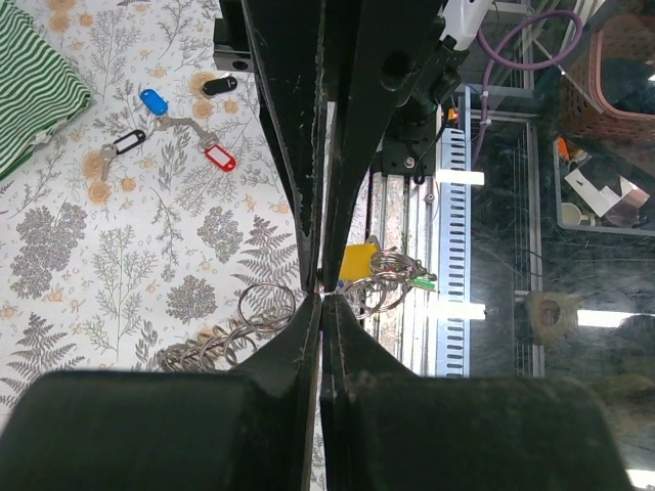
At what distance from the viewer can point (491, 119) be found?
0.55m

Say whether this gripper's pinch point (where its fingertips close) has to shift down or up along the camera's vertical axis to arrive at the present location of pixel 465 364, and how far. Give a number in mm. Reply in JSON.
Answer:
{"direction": "down", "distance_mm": 117}

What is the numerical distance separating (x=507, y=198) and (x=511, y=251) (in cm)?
7.0

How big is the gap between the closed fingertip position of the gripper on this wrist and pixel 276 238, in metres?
0.36

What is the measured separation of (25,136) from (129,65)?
0.17 metres

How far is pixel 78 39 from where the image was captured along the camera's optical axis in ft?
1.87

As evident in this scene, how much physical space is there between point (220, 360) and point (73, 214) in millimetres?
272

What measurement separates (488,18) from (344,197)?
0.63m

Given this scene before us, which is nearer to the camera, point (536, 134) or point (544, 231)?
point (544, 231)

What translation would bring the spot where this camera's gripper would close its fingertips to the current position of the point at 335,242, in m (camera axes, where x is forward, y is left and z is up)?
(-0.016, -0.005, 0.021)

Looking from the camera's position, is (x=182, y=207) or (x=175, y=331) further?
(x=182, y=207)

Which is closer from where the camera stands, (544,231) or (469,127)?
(544,231)

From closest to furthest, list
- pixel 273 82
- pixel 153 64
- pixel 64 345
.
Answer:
pixel 273 82
pixel 64 345
pixel 153 64

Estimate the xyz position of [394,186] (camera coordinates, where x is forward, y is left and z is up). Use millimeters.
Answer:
(522, -84, 84)

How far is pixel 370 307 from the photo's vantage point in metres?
0.48

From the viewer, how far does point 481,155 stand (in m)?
0.53

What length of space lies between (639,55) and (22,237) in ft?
2.93

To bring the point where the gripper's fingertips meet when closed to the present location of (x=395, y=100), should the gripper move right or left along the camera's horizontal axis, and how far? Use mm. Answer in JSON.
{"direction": "right", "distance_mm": 21}

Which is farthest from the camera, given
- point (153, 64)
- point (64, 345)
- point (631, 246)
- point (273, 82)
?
point (153, 64)

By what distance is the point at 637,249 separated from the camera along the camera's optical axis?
1.662 feet

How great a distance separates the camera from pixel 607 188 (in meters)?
0.53

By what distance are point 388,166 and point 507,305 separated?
230 millimetres

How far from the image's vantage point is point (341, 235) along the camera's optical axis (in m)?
0.13

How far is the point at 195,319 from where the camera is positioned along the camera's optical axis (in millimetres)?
481

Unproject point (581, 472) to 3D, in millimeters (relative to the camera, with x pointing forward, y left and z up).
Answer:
(29, -18, -16)

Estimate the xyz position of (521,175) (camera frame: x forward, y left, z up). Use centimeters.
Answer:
(52.7, -25.5, 10.1)

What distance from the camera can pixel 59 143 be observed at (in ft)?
1.74
